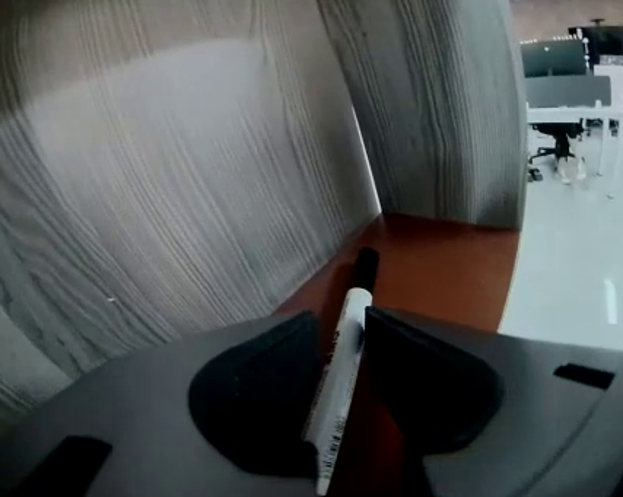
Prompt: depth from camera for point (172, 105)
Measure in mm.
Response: 94 mm

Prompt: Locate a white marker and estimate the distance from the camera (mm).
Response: (340, 372), 100 mm

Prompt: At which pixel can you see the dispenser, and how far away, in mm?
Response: no dispenser in view

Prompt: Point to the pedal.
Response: not in frame

